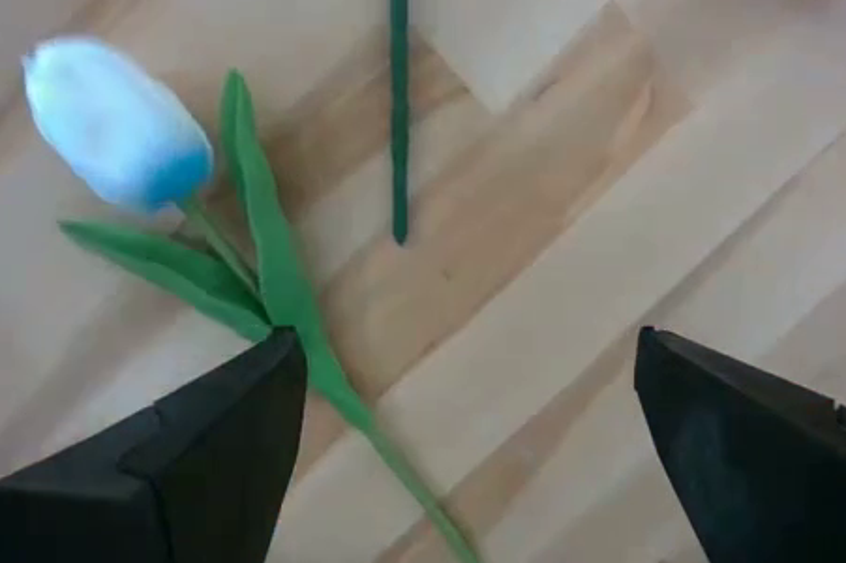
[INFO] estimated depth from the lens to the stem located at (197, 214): 17.1cm
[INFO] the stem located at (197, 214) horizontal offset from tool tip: left 7.4cm
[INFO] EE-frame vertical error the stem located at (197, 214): up 0.6cm
